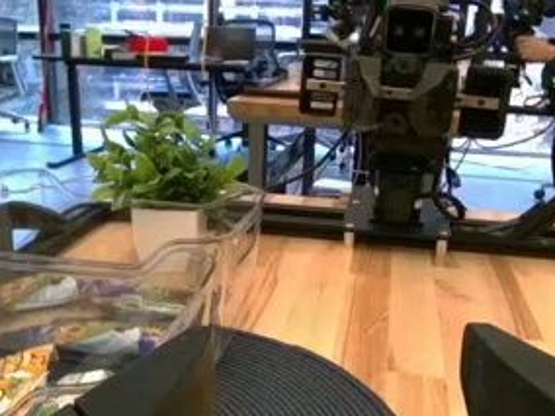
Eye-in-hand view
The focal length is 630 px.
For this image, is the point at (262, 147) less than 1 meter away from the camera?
No
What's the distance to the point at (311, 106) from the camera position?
0.63 meters
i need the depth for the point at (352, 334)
0.53 meters
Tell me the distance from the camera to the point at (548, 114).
2.11 meters
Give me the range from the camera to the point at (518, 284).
0.65 meters
